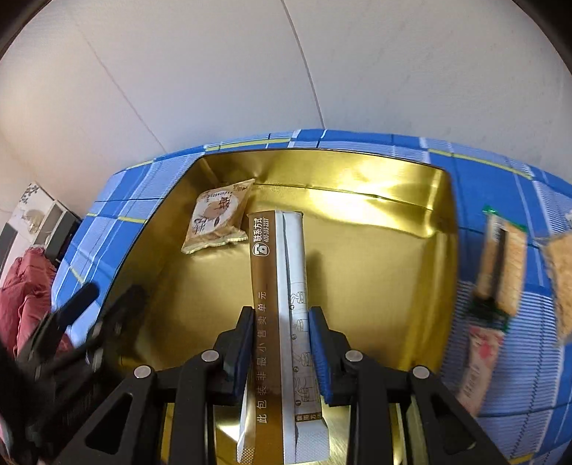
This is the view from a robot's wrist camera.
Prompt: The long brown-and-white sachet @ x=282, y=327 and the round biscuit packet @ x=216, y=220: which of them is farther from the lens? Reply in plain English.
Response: The round biscuit packet is farther.

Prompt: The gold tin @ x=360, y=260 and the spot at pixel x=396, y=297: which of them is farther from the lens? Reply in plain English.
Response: The gold tin @ x=360, y=260 is farther.

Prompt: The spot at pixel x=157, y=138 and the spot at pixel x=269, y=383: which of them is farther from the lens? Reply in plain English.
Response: The spot at pixel x=157, y=138 is farther.

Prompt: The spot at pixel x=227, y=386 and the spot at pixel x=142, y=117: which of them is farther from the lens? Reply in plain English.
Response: The spot at pixel x=142, y=117 is farther.

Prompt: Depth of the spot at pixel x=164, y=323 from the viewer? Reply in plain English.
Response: Estimated at 19.8 centimeters.

